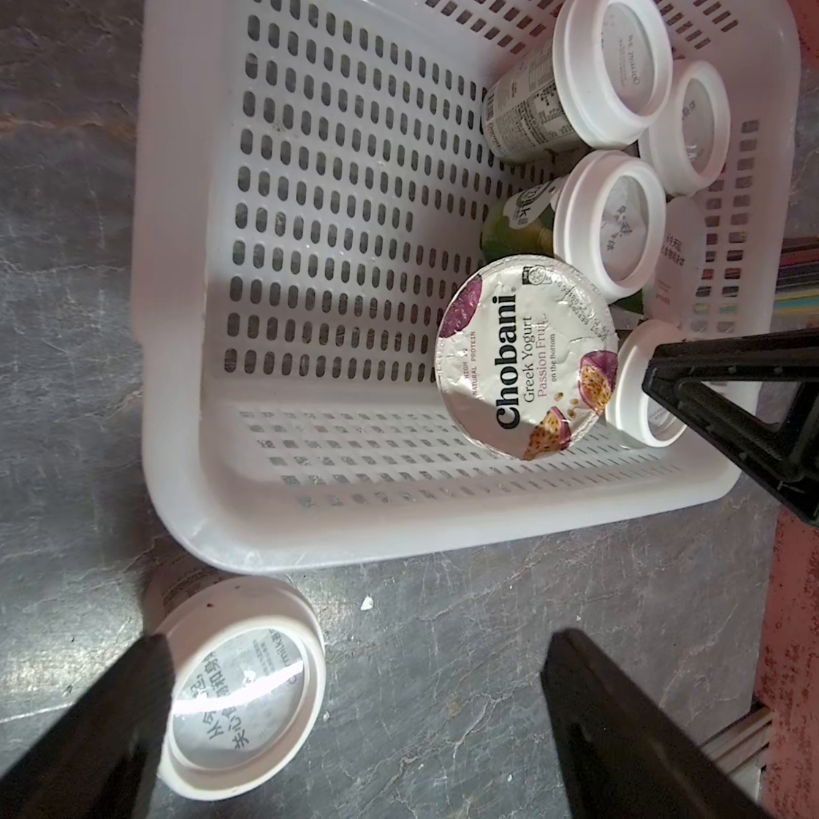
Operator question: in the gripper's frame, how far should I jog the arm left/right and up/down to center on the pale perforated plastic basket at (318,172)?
21 mm left, 62 mm up.

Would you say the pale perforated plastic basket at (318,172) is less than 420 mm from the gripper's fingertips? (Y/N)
Y.

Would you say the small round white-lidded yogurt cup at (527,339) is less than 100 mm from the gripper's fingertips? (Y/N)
N.

